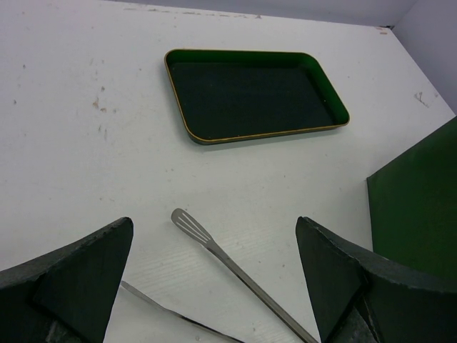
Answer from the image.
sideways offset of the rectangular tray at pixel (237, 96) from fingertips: 1.8 centimeters right
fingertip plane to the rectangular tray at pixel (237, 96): 33.2 centimeters
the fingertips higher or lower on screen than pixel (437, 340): higher
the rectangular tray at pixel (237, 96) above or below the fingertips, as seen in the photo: above
